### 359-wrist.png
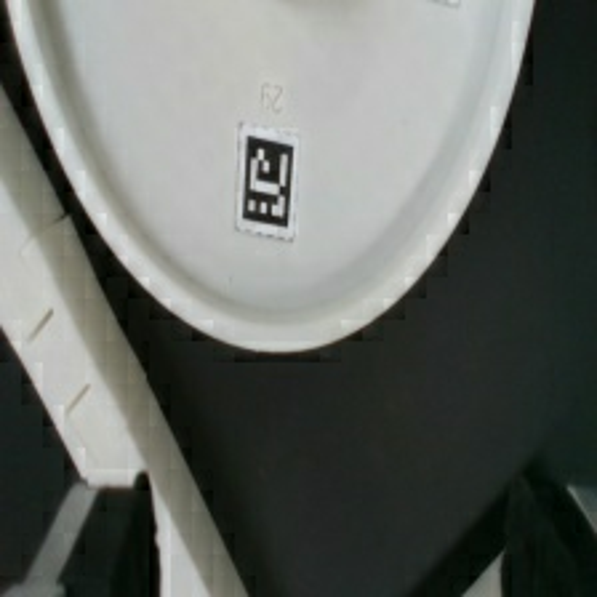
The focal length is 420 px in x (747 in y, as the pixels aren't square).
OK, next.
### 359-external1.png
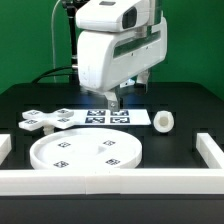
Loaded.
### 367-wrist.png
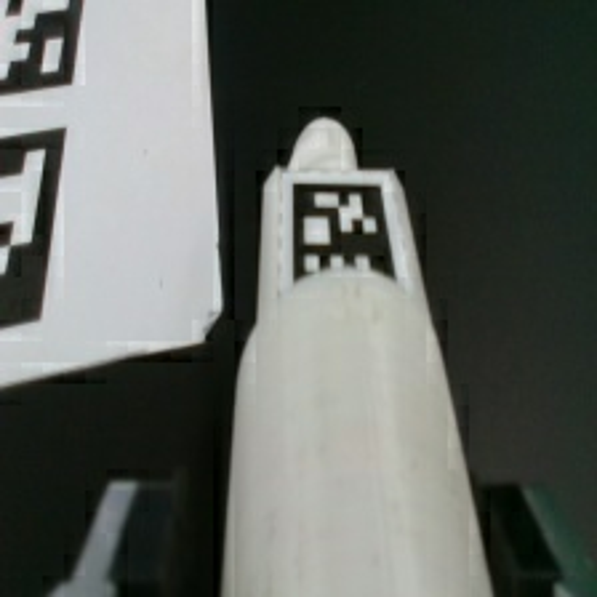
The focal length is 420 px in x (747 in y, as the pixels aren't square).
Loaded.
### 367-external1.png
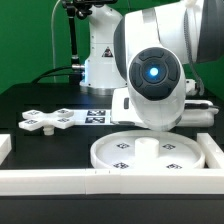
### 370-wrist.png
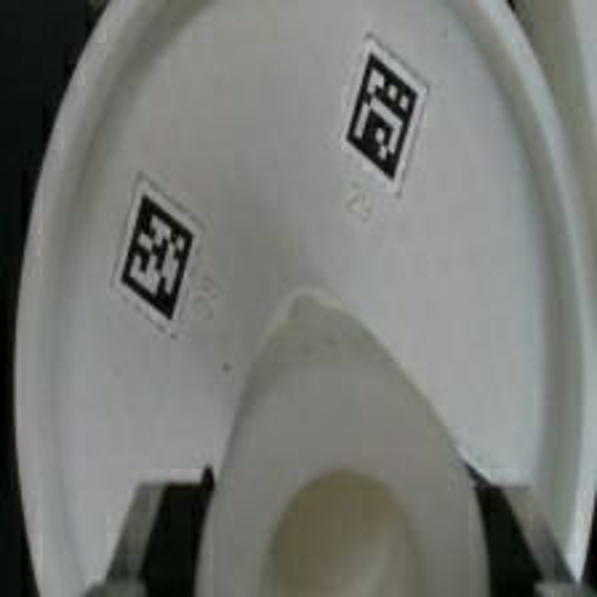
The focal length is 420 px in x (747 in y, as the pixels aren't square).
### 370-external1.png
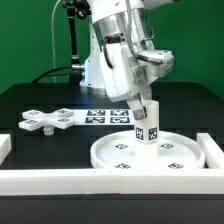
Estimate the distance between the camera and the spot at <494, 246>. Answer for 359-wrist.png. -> Roughly 194 mm
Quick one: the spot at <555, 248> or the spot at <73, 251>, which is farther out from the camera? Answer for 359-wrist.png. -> The spot at <555, 248>
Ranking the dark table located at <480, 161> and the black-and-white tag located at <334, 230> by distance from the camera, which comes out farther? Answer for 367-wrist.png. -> The dark table
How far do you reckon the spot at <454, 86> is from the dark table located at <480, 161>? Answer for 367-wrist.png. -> Roughly 24 mm
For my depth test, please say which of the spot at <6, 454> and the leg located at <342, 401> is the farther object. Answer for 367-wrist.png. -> The spot at <6, 454>
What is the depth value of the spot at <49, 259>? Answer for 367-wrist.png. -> Roughly 124 mm
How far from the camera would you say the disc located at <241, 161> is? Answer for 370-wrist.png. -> Roughly 158 mm
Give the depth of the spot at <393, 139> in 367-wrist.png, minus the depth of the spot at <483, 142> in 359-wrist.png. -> -34 mm
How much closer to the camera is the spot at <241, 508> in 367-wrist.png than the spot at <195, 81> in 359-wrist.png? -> 108 mm
